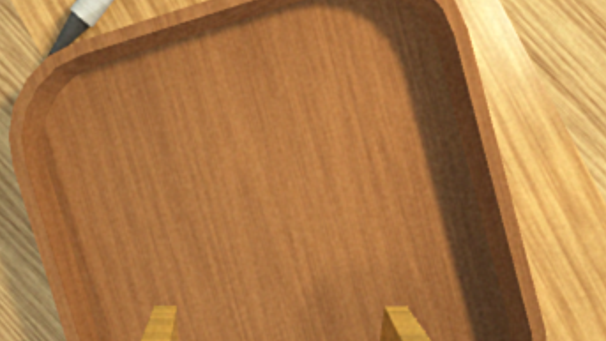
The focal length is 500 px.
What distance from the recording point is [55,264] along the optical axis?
0.24m

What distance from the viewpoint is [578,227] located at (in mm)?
290

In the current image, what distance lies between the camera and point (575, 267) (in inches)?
11.40

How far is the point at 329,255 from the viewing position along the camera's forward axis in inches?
10.91

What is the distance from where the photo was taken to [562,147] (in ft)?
0.95

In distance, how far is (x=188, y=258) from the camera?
27.1cm

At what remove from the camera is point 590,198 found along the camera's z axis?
0.29 metres

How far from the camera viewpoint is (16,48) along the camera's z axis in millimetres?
268
